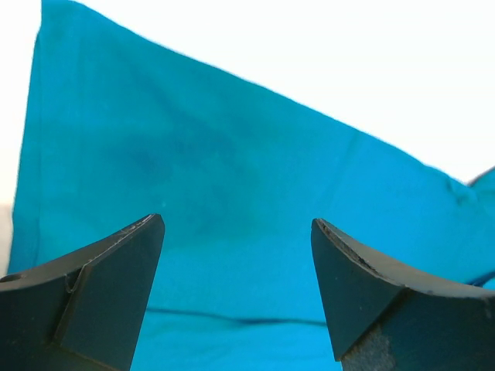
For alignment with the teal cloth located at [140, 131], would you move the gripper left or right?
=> Going by the photo, left.
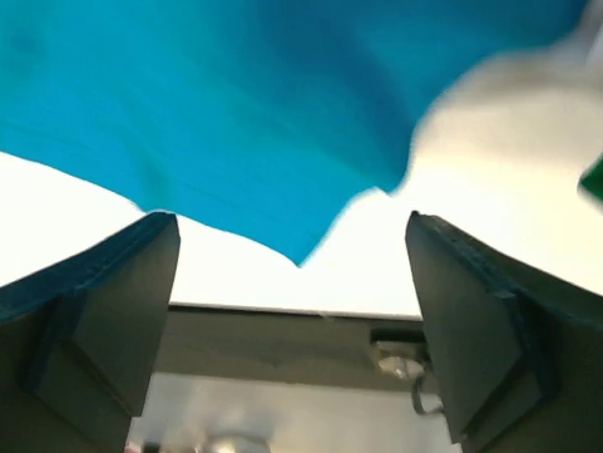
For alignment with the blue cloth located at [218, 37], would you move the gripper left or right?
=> Going by the photo, left.
